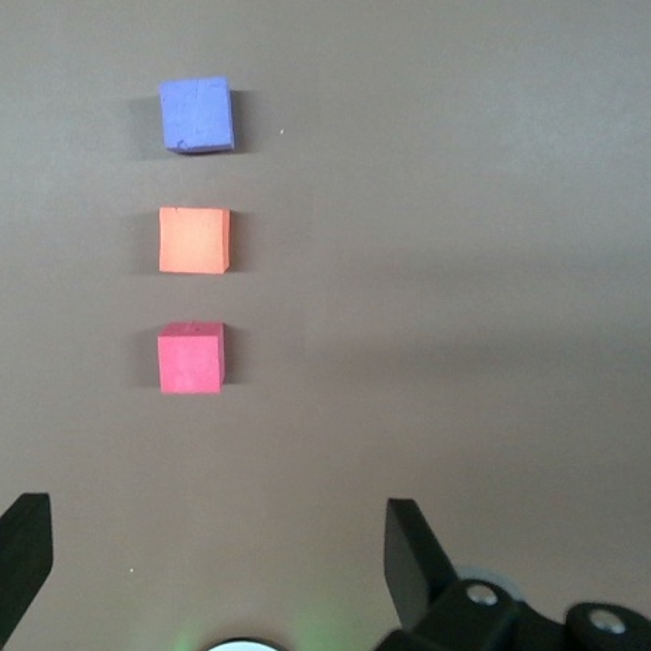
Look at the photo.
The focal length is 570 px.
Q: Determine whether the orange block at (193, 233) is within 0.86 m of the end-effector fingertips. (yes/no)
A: Yes
